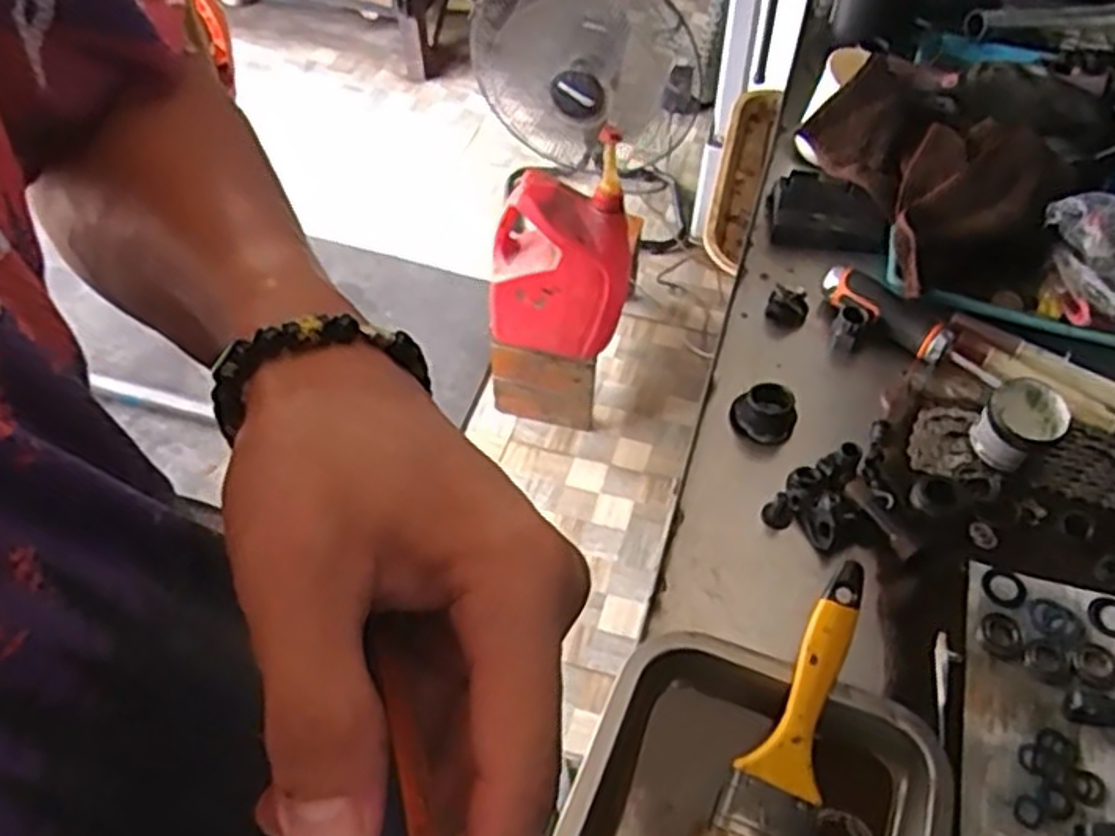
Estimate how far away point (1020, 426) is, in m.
0.643
